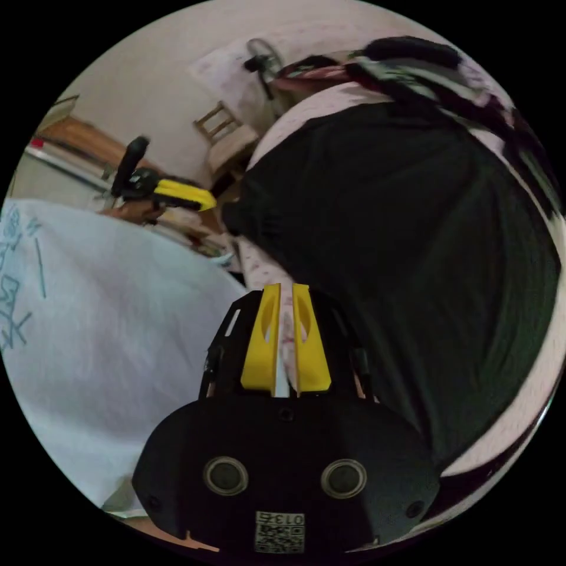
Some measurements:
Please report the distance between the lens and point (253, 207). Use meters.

0.273 meters.

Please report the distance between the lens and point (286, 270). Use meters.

0.231 meters.

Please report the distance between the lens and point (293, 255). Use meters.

0.224 meters.

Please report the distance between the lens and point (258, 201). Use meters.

0.274 meters.

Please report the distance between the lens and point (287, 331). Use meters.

0.209 meters.

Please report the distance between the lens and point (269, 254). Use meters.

0.245 meters.

